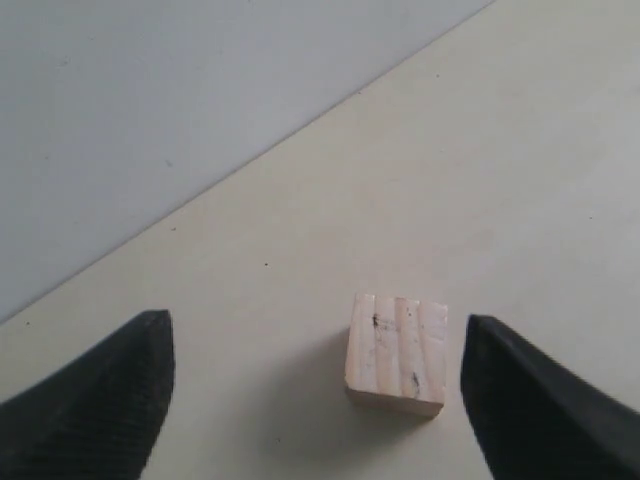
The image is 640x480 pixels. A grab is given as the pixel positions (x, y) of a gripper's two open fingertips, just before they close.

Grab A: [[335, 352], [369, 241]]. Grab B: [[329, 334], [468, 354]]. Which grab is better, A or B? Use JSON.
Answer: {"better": "B", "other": "finger_hits_object"}

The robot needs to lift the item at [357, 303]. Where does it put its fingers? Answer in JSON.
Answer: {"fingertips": [[332, 349], [462, 368]]}

